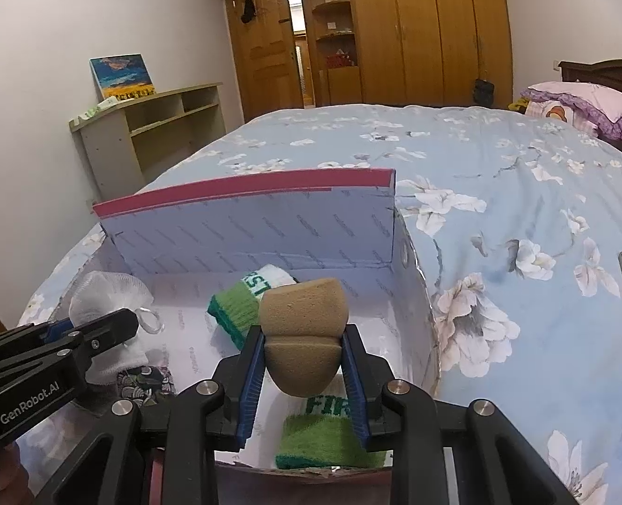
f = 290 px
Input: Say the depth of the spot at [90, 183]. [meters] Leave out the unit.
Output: 1.204
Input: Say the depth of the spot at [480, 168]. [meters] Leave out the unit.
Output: 0.426
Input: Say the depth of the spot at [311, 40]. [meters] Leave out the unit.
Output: 2.572
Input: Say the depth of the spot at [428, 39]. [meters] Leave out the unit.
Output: 1.993
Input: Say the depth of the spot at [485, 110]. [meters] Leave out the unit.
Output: 1.085
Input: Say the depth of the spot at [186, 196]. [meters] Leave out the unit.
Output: 0.207
